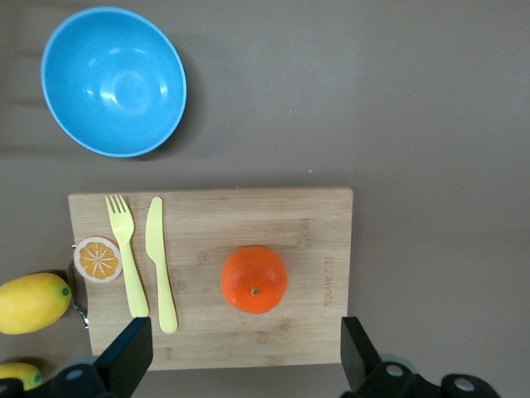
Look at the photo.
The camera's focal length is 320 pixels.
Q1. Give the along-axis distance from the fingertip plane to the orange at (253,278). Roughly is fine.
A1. 17 cm in the pointing direction.

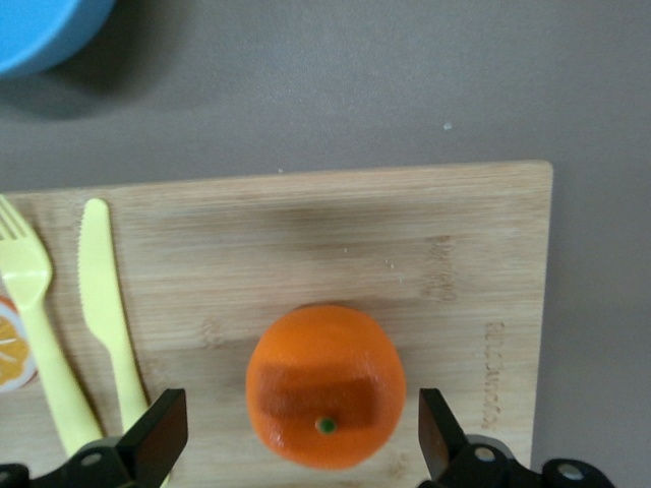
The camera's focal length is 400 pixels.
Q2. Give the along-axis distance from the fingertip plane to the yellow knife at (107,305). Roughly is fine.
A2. 5 cm in the pointing direction.

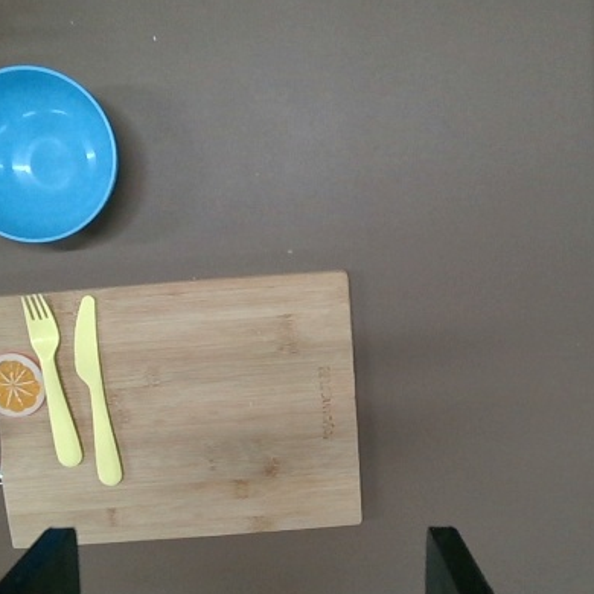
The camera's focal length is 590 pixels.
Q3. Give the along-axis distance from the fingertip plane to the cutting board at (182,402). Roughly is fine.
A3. 36 cm in the pointing direction.

